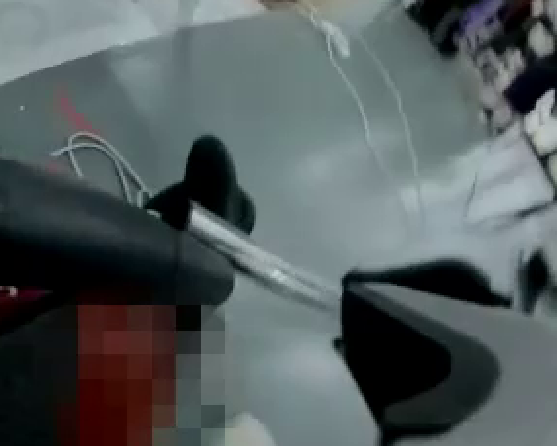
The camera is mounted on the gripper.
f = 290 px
Estimate the distance between the camera and the spot at pixel (364,61). (Unit: metres) Use a full sentence. Answer: The depth of the spot at pixel (364,61) is 1.33 metres.
Between the spot at pixel (481,159) and the spot at pixel (448,155), what's the distance? (Unit: metres) Use a full sentence. Answer: The real-world distance between the spot at pixel (481,159) and the spot at pixel (448,155) is approximately 0.61 metres.
Please estimate how far the spot at pixel (364,61) lies from the spot at pixel (477,89). (Unit: metres) Use a full sentence. Answer: As the crow flies, the spot at pixel (364,61) to the spot at pixel (477,89) is 2.00 metres.
is the spot at pixel (448,155) nearer to camera compared to the spot at pixel (344,53)
Write 1 for yes and 0 for no. Answer: 0
the spot at pixel (481,159) vs the spot at pixel (477,89), which is further away
Use a full sentence. Answer: Comparing how far the spot at pixel (481,159) and the spot at pixel (477,89) are from the camera, the farther is the spot at pixel (477,89).
Relative to the camera, is the spot at pixel (69,137) farther off than the spot at pixel (184,77)? Write 1 for yes and 0 for no. Answer: 0
